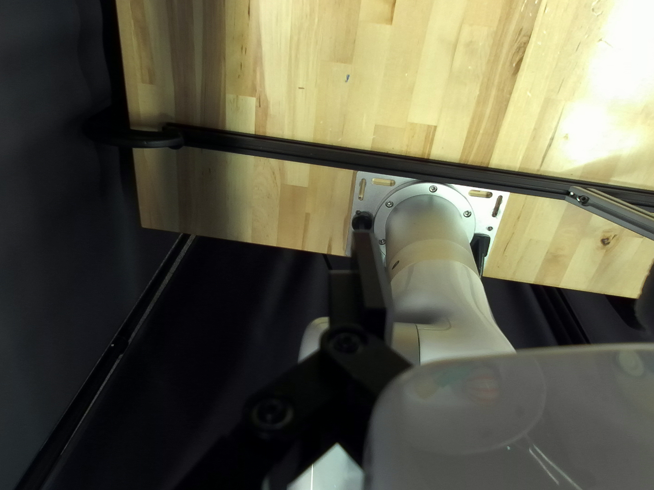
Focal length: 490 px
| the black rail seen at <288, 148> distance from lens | 0.58 m |
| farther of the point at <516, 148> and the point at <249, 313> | the point at <249, 313> |
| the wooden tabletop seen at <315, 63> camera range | 0.53 m |
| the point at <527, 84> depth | 0.53 m |
